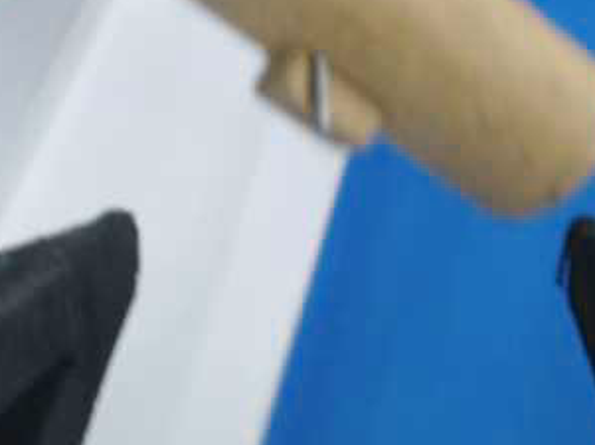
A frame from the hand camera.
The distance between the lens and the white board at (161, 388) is 31.8 centimeters.
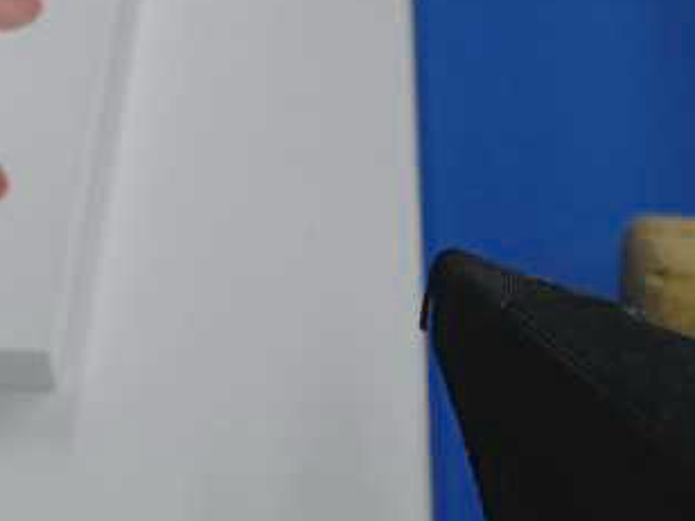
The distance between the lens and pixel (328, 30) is 40.6 centimeters.
